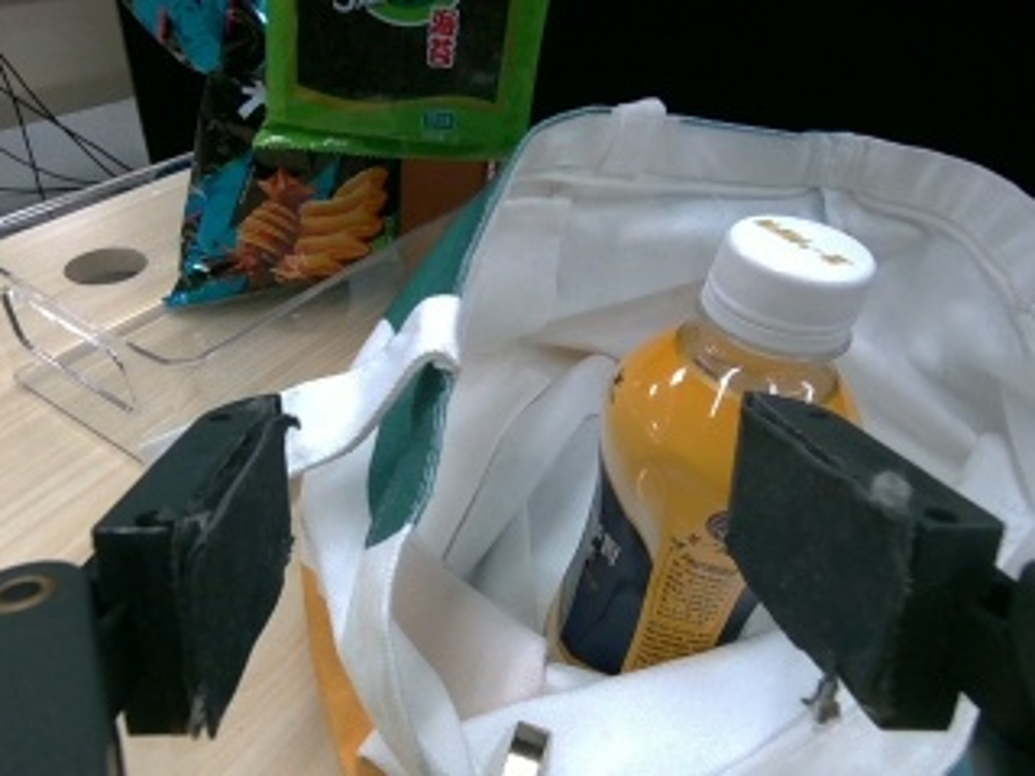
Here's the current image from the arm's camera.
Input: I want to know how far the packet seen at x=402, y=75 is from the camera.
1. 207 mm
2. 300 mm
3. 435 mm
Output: 2
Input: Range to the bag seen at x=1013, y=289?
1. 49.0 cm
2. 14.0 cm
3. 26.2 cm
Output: 3
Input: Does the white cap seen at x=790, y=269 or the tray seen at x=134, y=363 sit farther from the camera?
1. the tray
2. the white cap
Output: 1
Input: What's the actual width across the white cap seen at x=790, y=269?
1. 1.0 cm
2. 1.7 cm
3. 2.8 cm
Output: 3
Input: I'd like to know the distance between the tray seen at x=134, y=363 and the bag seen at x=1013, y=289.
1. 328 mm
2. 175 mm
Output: 1
